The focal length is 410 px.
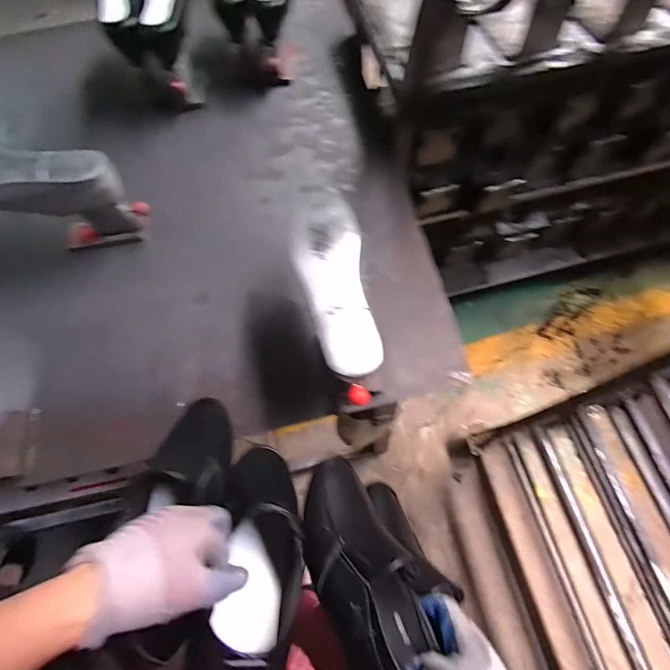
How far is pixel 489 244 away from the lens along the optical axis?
1284 mm

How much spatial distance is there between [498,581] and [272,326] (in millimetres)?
1041

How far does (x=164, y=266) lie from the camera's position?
76.9cm

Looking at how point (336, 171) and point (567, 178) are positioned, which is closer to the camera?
point (336, 171)

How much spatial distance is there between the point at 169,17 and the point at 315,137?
0.35 meters

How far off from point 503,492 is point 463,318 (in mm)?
606

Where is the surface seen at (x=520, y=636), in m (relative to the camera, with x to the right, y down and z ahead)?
(0.513, 0.832, 1.104)

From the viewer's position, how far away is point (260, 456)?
54.3 cm

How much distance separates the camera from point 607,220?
128.7 centimetres

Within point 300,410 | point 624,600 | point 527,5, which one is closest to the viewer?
point 300,410

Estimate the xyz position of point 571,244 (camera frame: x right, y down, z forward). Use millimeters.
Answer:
(817, -311, 1350)

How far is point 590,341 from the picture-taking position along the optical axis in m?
1.36

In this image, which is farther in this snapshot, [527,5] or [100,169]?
[527,5]

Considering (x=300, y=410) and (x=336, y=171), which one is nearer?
(x=300, y=410)

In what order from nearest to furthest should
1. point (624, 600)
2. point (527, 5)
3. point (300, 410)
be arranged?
point (300, 410) < point (527, 5) < point (624, 600)

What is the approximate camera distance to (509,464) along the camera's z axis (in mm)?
1198

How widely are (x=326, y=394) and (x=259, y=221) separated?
38.9 cm

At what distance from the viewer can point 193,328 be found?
2.501ft

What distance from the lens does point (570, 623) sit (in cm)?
103.9

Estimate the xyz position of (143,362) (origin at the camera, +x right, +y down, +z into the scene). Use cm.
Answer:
(-33.6, 4.8, 73.5)

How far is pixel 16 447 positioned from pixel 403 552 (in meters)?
0.62

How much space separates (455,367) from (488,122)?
0.60 m

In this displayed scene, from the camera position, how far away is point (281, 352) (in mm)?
667
